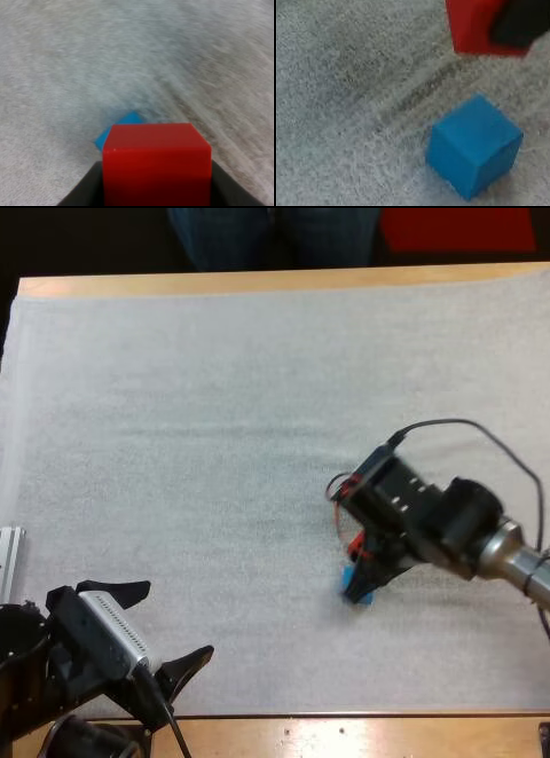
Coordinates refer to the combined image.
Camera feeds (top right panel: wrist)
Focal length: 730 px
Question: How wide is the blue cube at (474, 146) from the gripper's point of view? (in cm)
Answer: 5.8 cm.

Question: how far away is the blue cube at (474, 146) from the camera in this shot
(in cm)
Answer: 44.6 cm.

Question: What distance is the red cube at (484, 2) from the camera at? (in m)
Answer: 0.357 m.

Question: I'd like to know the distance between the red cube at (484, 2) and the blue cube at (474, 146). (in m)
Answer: 0.118 m.

